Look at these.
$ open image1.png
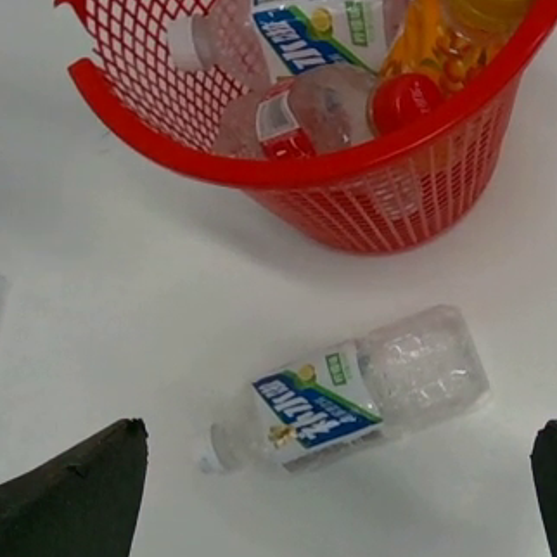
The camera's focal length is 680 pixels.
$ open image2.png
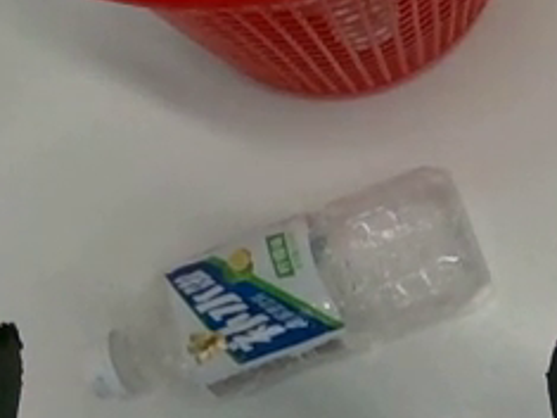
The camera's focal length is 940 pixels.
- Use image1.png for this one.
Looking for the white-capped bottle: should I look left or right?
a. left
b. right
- b
